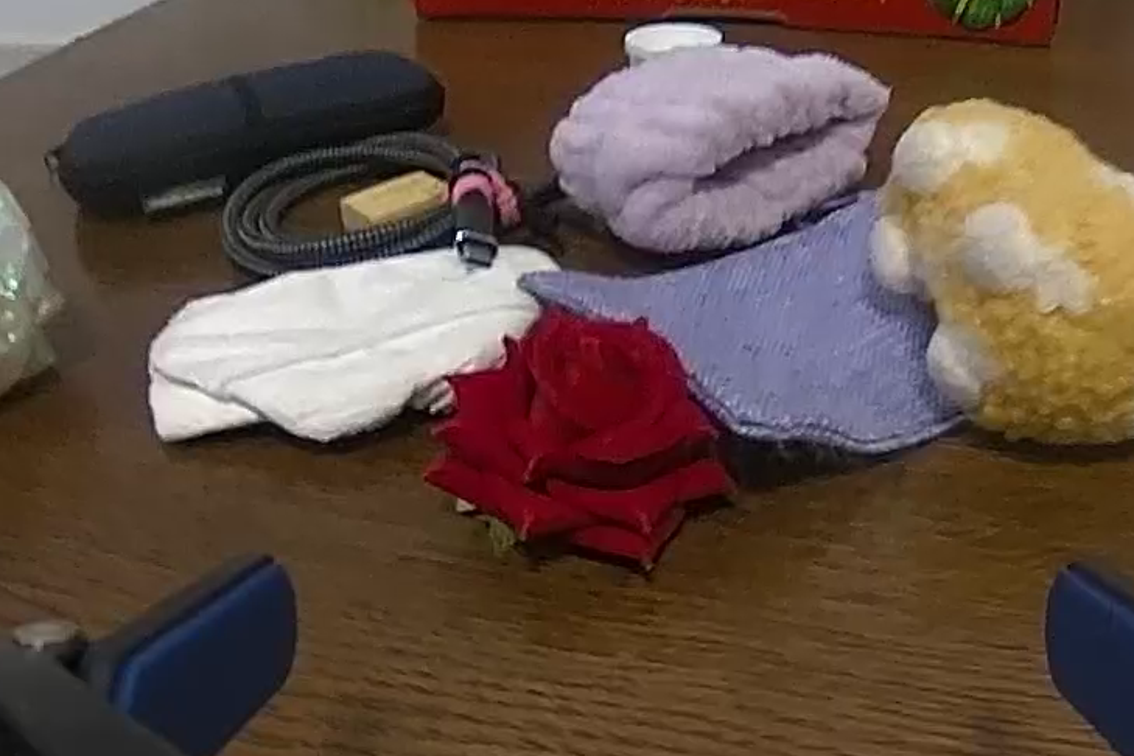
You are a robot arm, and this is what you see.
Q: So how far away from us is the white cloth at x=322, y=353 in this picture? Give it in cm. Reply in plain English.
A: The camera sees the white cloth at x=322, y=353 at a depth of 27.3 cm.
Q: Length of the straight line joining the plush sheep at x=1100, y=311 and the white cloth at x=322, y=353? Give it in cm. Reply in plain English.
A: A straight line from the plush sheep at x=1100, y=311 to the white cloth at x=322, y=353 would be 17.9 cm long.
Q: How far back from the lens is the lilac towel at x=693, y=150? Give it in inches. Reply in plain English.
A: From the viewpoint of this photo, the lilac towel at x=693, y=150 is 12.4 in away.
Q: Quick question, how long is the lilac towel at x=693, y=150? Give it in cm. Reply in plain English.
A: Based on the photo, the length of the lilac towel at x=693, y=150 is estimated at 10.2 cm.
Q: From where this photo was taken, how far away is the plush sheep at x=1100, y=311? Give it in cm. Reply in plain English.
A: Measured from the camera, the plush sheep at x=1100, y=311 is 22.5 cm away.
